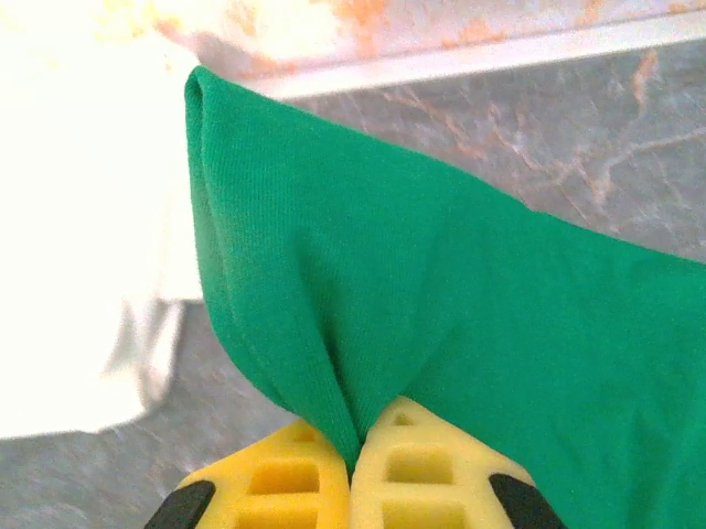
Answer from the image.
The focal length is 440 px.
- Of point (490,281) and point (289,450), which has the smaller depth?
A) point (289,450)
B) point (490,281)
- A)
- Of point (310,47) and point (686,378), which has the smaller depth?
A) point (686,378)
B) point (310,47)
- A)
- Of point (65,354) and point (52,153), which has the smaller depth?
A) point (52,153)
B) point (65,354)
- B)
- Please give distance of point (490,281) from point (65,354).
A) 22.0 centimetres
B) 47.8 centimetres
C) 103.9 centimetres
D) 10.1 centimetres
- A)
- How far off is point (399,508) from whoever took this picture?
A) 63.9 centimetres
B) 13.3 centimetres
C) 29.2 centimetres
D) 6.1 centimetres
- D)
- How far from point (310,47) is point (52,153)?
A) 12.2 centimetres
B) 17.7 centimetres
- B)
